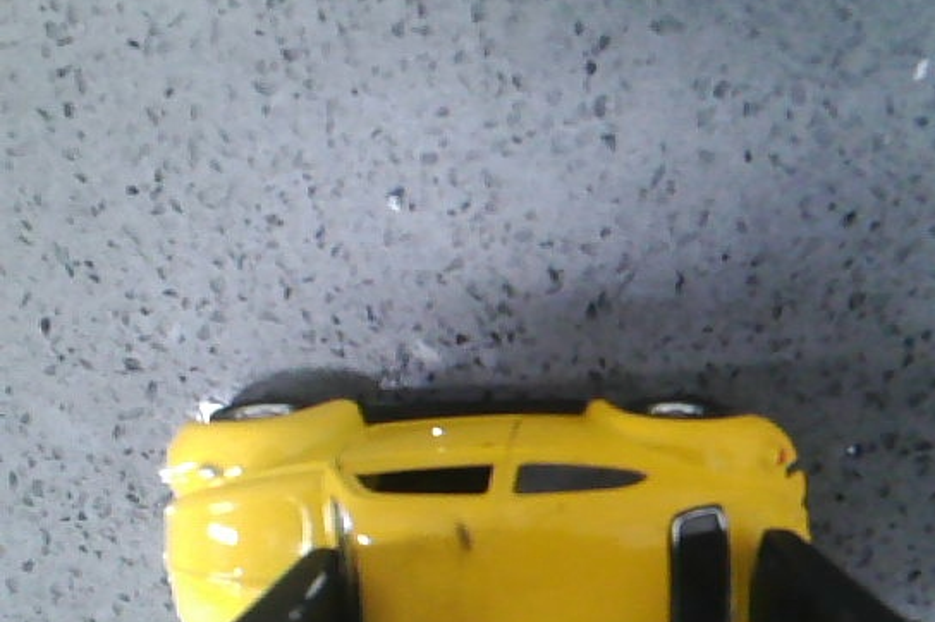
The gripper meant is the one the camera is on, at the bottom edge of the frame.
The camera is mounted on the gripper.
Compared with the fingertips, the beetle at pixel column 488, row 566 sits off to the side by 1.0 cm left.
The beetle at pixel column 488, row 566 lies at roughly 11.2 cm from the camera.
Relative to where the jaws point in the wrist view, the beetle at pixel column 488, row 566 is 0.8 cm up.
